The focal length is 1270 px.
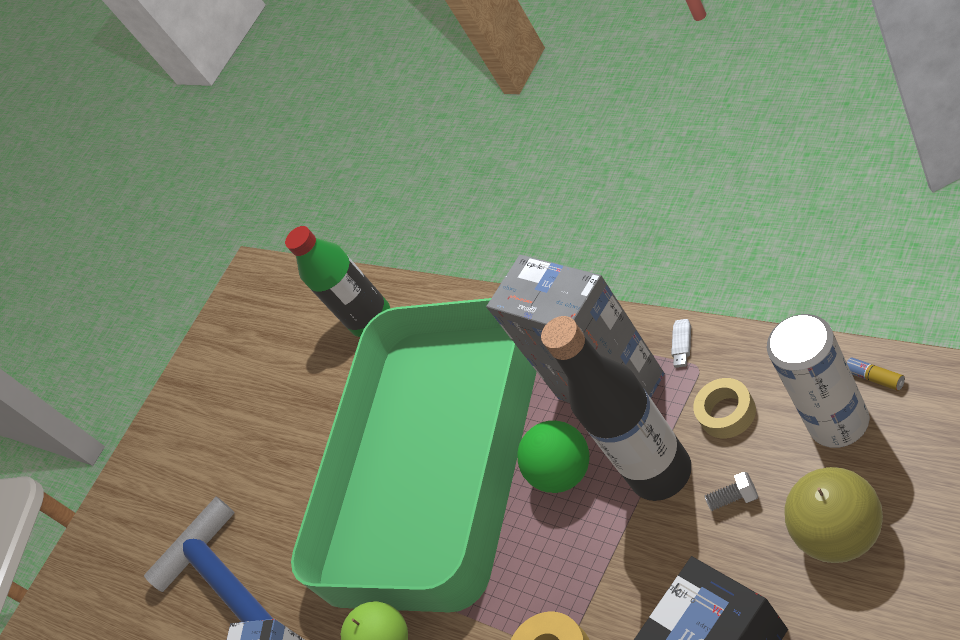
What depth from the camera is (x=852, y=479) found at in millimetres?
998

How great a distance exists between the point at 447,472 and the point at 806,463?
35.6 centimetres

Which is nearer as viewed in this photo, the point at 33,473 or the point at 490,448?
the point at 490,448

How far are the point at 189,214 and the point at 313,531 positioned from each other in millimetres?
1980

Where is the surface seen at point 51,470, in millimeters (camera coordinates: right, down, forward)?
(-939, 330, 2784)

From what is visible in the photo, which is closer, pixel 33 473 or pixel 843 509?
pixel 843 509

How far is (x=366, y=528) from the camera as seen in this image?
4.157 ft

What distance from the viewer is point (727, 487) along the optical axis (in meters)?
1.094

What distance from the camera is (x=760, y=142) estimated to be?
7.832ft

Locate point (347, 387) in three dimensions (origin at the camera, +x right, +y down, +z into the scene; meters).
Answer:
(-0.138, 0.070, 1.323)

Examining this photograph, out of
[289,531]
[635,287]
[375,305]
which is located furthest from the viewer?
[635,287]

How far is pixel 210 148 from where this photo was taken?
3223 mm

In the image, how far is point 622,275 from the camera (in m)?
2.355

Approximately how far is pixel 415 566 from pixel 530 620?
0.504 ft

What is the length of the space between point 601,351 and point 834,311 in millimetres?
1088

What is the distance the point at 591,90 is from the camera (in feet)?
8.819

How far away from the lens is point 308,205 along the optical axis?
2.905 m
